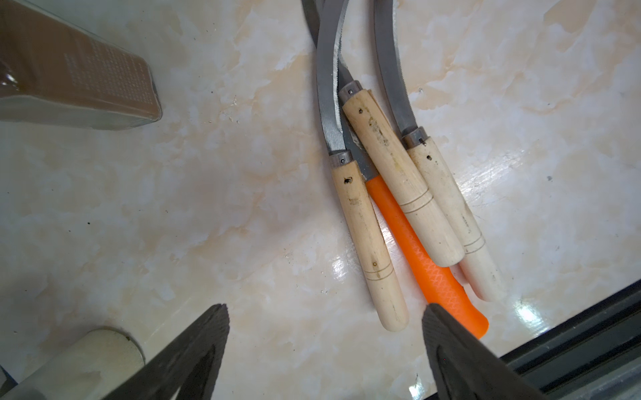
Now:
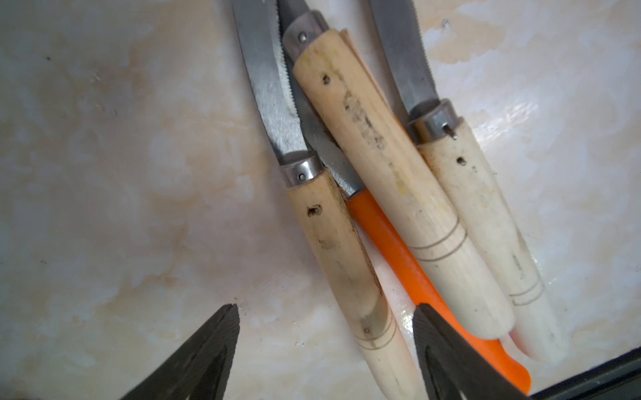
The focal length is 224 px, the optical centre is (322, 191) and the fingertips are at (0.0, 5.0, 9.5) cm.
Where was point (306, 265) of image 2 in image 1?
[335, 227]
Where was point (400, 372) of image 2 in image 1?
[396, 301]
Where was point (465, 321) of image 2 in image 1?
[433, 252]
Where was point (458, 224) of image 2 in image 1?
[428, 191]
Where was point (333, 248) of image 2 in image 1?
[357, 204]
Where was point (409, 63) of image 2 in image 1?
[401, 107]
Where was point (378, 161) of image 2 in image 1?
[385, 152]
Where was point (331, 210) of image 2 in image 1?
[357, 181]
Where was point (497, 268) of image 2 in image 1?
[454, 226]
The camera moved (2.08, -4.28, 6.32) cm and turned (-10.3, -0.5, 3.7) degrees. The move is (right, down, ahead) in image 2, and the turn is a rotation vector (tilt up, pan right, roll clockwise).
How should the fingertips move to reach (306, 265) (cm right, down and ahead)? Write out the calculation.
Same point in image 1: (335, 227)
Lens distortion: small
With the camera's turn undone = (335, 227) rotated by (10.3, 0.5, -3.7) degrees = (338, 185)
Parallax in y = 185 − 265 = -80 px
Pixels from centre = 185 − 191 = -6 px
Depth = (focal length × move down − pixels from centre × move ahead) / parallax = (224 × (-4.28) − (-6) × 6.32) / (-80) = (-958.72 − (-37.92)) / (-80) = -920.8 / (-80) = 11.5 cm
Right of the camera ≈ -0.8 cm
Down from the camera ≈ 3.5 cm
From the fingertips = (right, down, depth) − fingertips = (-0.8, 3.5, 11.5) − (0.0, 5.0, 9.5) = (-0.8, -1.5, 2.0) cm
Between the fingers? no
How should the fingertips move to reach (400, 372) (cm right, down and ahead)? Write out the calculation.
Same point in image 1: (396, 301)
Lens distortion: small
With the camera's turn undone = (396, 301) rotated by (10.3, 0.5, -3.7) degrees = (399, 250)
Parallax in y = 250 − 372 = -122 px
Pixels from centre = 250 − 191 = 59 px
Depth = (focal length × move down − pixels from centre × move ahead) / parallax = (224 × (-4.28) − 59 × 6.32) / (-122) = (-958.72 − 372.88) / (-122) = -1331.6 / (-122) = 10.9 cm
Right of the camera ≈ 3.8 cm
Down from the camera ≈ 8.3 cm
From the fingertips = (right, down, depth) − fingertips = (3.8, 8.3, 10.9) − (0.0, 5.0, 9.5) = (3.8, 3.3, 1.4) cm
Between the fingers? no
